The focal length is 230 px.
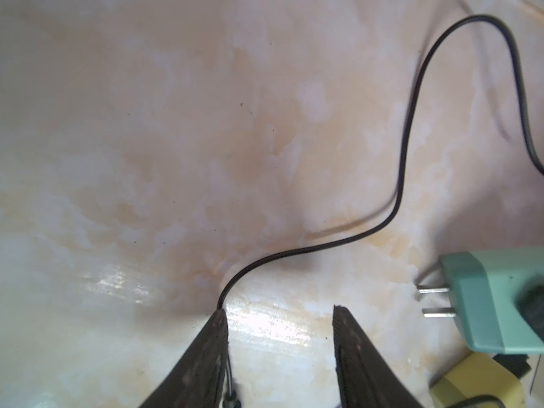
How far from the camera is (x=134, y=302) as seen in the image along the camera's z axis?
0.095m

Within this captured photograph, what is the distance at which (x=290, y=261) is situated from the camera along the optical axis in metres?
0.109

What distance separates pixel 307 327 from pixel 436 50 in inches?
5.62

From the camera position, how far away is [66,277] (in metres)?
0.087

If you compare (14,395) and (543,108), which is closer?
(14,395)

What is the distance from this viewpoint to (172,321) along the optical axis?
100 millimetres

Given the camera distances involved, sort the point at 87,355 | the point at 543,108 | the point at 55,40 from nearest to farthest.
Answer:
1. the point at 55,40
2. the point at 87,355
3. the point at 543,108

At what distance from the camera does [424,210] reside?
0.123m

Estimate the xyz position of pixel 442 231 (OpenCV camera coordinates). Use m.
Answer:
(0.098, 0.015, 0.129)

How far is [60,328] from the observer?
9.0 centimetres

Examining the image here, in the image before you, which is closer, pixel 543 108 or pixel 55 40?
pixel 55 40

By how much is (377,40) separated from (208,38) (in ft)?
0.238

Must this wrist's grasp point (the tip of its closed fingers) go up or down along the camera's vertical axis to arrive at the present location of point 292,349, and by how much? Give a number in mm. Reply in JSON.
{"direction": "down", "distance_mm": 22}

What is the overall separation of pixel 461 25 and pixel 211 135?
13.0 centimetres

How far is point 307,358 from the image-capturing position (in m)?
0.122

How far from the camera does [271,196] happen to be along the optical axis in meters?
0.100

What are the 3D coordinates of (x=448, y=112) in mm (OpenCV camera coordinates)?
(91, -44, 115)

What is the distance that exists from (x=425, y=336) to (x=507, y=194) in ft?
0.316

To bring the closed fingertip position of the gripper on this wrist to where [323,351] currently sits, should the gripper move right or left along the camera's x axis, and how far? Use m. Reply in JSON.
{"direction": "right", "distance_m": 0.025}

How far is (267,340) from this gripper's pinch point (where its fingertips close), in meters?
0.023

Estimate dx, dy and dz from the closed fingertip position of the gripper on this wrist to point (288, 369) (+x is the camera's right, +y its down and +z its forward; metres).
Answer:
(0.006, 0.033, 0.024)

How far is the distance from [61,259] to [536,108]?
0.248m

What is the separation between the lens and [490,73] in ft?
0.382

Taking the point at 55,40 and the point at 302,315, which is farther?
the point at 302,315

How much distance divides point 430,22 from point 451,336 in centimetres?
17.3

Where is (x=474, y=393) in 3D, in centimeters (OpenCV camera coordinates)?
(12.3, 10.8, 13.9)

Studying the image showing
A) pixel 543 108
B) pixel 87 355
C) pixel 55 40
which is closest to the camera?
pixel 55 40
